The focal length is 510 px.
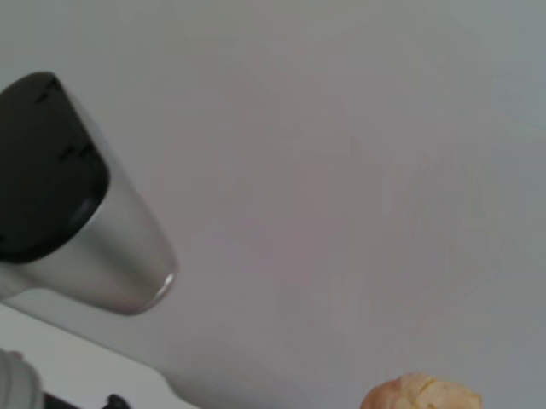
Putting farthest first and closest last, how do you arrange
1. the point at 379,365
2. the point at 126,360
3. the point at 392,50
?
1. the point at 126,360
2. the point at 379,365
3. the point at 392,50

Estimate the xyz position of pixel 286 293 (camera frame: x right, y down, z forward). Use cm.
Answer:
(0.7, 7.8, 46.0)

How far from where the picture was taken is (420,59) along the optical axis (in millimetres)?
351

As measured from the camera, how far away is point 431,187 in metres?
0.380

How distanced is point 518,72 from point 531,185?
0.253 ft

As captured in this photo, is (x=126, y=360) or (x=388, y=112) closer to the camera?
(x=388, y=112)

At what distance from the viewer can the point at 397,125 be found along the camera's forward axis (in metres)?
0.374

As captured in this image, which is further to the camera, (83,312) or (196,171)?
(83,312)

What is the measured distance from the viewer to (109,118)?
1.545 feet

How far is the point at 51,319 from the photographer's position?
60.2 cm

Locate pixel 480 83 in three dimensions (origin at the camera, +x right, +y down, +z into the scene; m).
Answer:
(0.133, -0.081, 0.342)

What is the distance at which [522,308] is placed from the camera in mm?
381

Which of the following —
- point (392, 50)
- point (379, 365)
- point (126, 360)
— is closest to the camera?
point (392, 50)

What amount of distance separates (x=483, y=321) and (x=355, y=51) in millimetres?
224

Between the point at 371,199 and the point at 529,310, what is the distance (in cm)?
13.9

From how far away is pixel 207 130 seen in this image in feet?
1.430

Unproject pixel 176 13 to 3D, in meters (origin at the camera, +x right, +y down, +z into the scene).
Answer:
(-0.081, -0.151, 0.409)

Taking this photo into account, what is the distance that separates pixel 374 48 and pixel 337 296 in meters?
0.204

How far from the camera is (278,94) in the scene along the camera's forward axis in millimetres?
400

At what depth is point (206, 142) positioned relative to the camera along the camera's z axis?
0.440 meters

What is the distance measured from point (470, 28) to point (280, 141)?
0.158 m

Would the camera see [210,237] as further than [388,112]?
Yes

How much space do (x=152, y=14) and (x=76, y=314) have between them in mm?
346
